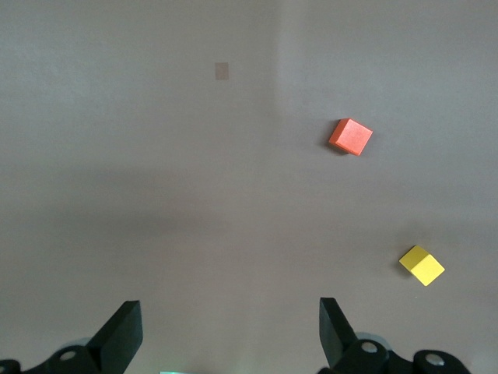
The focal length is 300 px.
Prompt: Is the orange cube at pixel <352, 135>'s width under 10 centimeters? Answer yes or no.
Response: Yes.

